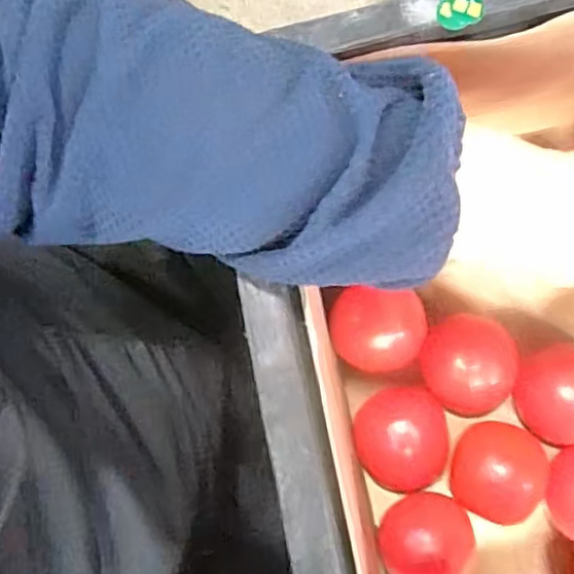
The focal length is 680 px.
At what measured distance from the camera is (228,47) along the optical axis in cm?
27.1

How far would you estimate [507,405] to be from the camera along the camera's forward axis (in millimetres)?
500

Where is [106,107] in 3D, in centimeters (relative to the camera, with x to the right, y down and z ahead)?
(-7.0, -7.0, 26.0)

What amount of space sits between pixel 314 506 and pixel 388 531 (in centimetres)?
16.8

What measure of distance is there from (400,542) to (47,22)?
369 millimetres

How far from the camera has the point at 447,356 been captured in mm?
467

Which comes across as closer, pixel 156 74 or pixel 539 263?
pixel 156 74

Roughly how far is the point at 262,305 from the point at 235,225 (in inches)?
2.43

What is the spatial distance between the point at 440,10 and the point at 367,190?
0.446 feet

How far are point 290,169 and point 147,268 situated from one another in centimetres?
26.9

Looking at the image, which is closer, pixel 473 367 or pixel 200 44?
pixel 200 44

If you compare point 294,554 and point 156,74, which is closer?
point 156,74

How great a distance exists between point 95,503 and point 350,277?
15.4cm

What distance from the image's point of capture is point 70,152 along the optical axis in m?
0.269

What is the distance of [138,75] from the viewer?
26.0 cm

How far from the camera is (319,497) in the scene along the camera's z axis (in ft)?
1.042

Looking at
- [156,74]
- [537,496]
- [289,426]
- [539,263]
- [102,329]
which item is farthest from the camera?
[537,496]

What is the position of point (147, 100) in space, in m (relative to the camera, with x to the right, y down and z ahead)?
(-0.054, -0.073, 0.259)

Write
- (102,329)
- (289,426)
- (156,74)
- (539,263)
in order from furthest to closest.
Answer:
(102,329), (289,426), (539,263), (156,74)

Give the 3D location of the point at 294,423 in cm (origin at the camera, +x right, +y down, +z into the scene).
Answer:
(0.4, 6.0, 32.1)

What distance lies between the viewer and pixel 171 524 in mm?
403

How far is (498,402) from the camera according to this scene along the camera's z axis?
19.23 inches

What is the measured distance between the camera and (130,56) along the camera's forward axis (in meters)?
0.261
